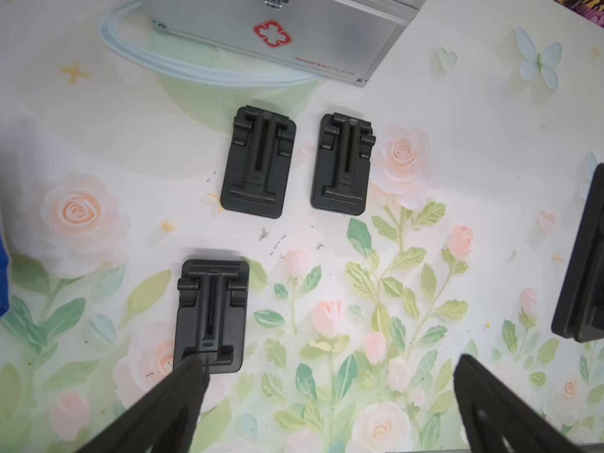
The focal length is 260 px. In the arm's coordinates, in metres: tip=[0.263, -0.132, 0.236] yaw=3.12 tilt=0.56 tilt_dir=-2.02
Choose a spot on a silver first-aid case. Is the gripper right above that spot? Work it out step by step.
Silver first-aid case: at (331, 37)
Where the gripper would land: (286, 274)
Gap right in the picture: about 0.042 m
Gap up in the picture: about 0.240 m
Picture right, in the arm's axes = (cos(yaw), sin(yaw)) = (cos(3.12), sin(3.12)) = (-1.000, 0.022)
Picture up, in the arm's axes = (-sin(yaw), cos(yaw)) = (-0.022, -1.000)
Move = gap right * picture right + gap up * picture up = 0.042 * (-1.000, 0.022) + 0.240 * (-0.022, -1.000) = (-0.047, -0.239) m
Target = tip + move = (0.263, -0.132) + (-0.047, -0.239) = (0.216, -0.371) m
Distance to move = sqrt((-0.047)^2 + (-0.239)^2) = 0.244 m
Lined up (within 0.02 m)? 0.244 >= 0.02, so no
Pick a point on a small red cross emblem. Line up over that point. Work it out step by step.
Small red cross emblem: at (269, 29)
Where the gripper would land: (286, 274)
Gap right in the picture: about -0.020 m
Gap up in the picture: about 0.245 m
Picture right, in the arm's axes = (cos(yaw), sin(yaw)) = (cos(3.12), sin(3.12)) = (-1.000, 0.022)
Picture up, in the arm's axes = (-sin(yaw), cos(yaw)) = (-0.022, -1.000)
Move = gap right * picture right + gap up * picture up = -0.020 * (-1.000, 0.022) + 0.245 * (-0.022, -1.000) = (0.015, -0.245) m
Target = tip + move = (0.263, -0.132) + (0.015, -0.245) = (0.278, -0.377) m
Distance to move = sqrt(0.015^2 + (-0.245)^2) = 0.245 m
Lined up to begin with (within 0.02 m)? 0.245 >= 0.02, so no
